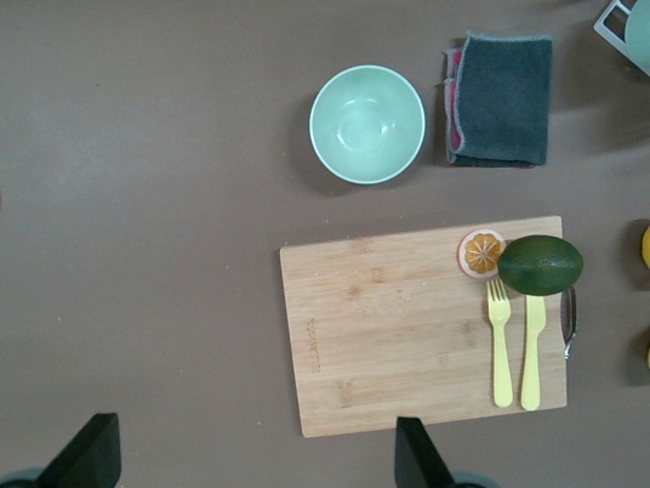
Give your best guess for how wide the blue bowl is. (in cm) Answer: The blue bowl is approximately 11.8 cm in width.
